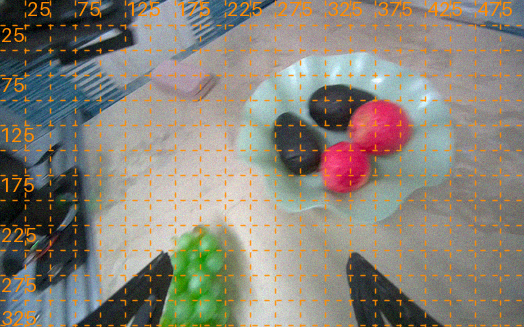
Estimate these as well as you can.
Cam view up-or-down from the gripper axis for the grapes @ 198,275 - down
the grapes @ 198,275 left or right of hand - left
